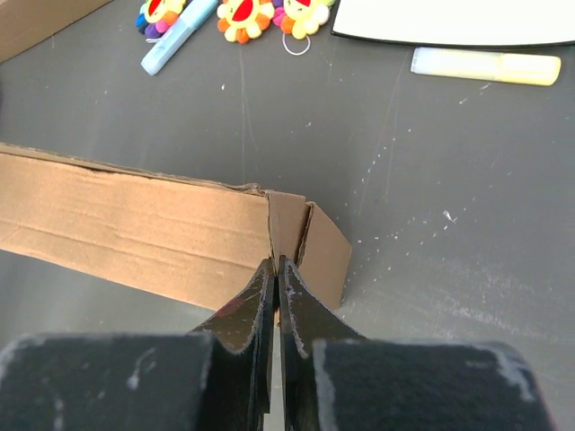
1. On which side should I place a label so it stays clear of the yellow marker located at (458, 63), left or right?
left
2. Which edge of the image, left or right, is the gripper closer to than the yellow marker located at (458, 63) is?
left
